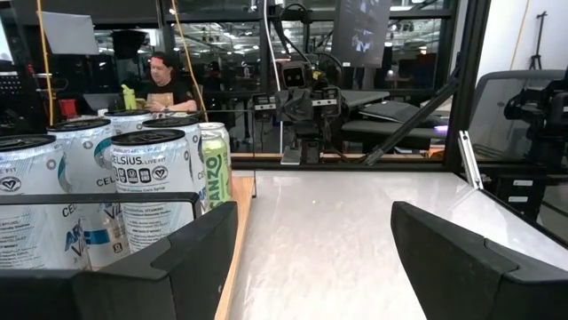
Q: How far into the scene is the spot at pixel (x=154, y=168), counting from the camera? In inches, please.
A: 8.1 inches.
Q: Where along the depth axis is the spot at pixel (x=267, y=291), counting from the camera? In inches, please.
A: 13.4 inches.
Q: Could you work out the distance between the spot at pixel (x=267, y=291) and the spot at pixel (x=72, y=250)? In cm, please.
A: 20.4 centimeters.
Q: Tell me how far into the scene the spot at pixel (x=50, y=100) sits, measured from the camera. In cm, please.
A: 197.3 centimeters.
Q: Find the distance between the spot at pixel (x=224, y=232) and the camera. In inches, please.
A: 3.5 inches.
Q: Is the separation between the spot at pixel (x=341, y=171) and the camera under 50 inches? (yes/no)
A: Yes.
